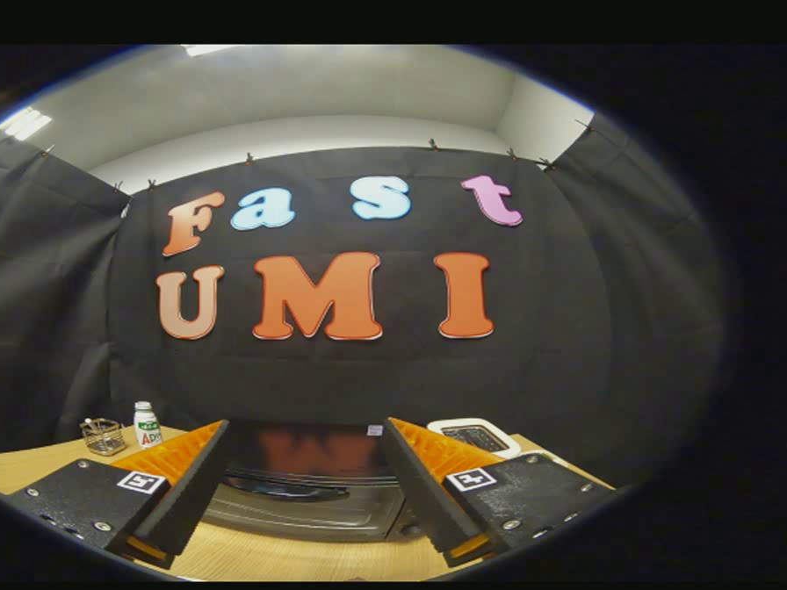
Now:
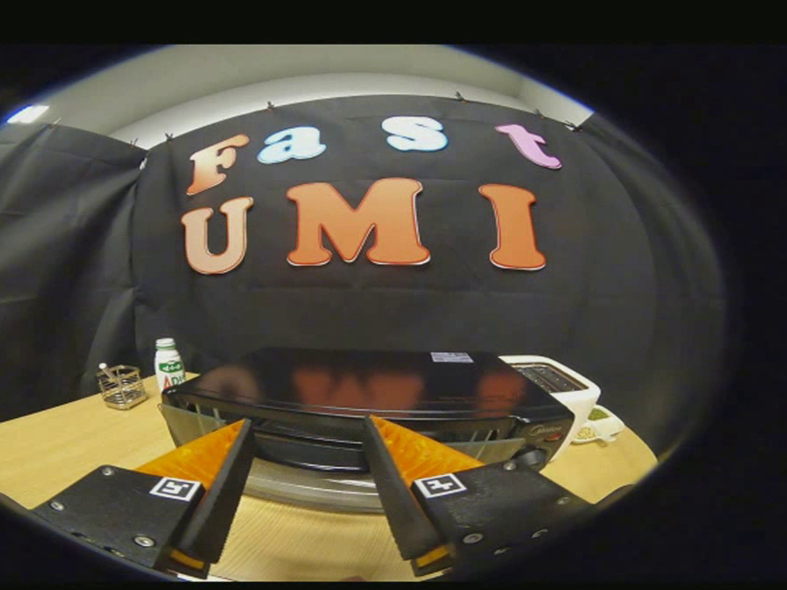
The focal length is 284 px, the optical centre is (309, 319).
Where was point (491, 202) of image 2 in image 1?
[445, 272]
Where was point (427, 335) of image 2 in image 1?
[377, 403]
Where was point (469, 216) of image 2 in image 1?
[423, 287]
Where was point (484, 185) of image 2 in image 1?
[440, 255]
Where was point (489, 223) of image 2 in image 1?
[441, 294]
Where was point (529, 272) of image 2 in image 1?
[476, 339]
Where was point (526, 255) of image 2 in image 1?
[475, 323]
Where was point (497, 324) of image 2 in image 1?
[442, 389]
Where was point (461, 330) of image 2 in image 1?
[409, 396]
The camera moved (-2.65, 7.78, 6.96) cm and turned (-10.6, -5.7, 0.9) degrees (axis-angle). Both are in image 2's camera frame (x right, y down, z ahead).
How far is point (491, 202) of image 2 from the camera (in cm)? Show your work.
In image 1: (445, 272)
Lens distortion: too large to triangulate
Depth by eye ≈ 56.4 cm
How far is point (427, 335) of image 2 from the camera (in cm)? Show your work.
In image 1: (377, 403)
Lens distortion: too large to triangulate
Depth by eye ≈ 69.7 cm
